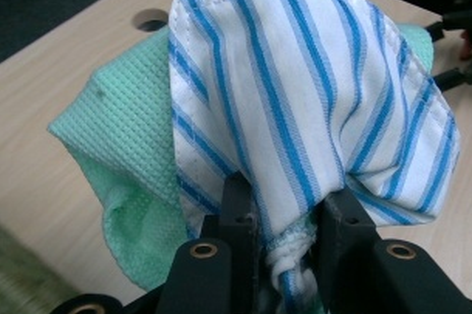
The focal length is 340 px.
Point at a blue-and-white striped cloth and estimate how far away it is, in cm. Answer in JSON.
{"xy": [310, 107], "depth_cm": 8.5}
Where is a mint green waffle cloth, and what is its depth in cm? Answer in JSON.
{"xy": [112, 127], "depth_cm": 9.9}
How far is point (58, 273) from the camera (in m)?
0.272
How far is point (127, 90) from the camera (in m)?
0.100
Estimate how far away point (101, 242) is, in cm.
28.7
